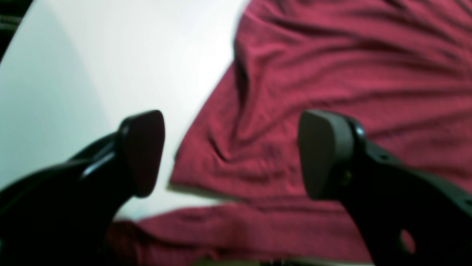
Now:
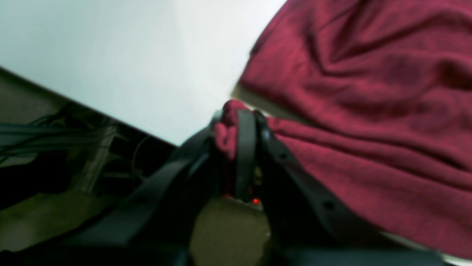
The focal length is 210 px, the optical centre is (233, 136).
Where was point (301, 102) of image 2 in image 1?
[214, 186]
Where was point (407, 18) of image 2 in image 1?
[272, 116]
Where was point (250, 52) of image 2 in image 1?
[174, 159]
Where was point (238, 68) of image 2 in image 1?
[168, 169]
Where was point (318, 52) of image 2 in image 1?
[219, 150]
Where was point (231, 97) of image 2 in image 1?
[166, 191]
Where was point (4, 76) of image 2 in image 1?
out of view
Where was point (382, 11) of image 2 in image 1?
[255, 115]
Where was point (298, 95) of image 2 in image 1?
[210, 182]
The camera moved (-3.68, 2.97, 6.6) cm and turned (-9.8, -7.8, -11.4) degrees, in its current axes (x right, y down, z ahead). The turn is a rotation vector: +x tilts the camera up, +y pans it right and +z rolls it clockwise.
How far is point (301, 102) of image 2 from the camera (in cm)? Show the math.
In image 1: (214, 186)
Lens distortion: small
Without the rotation = (214, 186) rotated by (9.8, 7.8, 11.4) degrees = (237, 147)
Disparity in x = 237 - 301 = -64 px
Pixels from centre = 237 - 233 = 4 px
Depth = (focal length * move right - pixels from centre * move ahead) / disparity = (210 * (-3.68) - 4 * 6.6) / (-64) = (-772.8 - 26.4) / (-64) = -799.2 / (-64) = 12.5 cm
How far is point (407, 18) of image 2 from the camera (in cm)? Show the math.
In image 1: (272, 116)
Lens distortion: small
Without the rotation = (272, 116) rotated by (9.8, 7.8, 11.4) degrees = (311, 89)
Disparity in x = 311 - 407 = -96 px
Pixels from centre = 311 - 233 = 78 px
Depth = (focal length * move right - pixels from centre * move ahead) / disparity = (210 * (-3.68) - 78 * 6.6) / (-96) = (-772.8 - 514.8) / (-96) = -1287.6 / (-96) = 13.4 cm
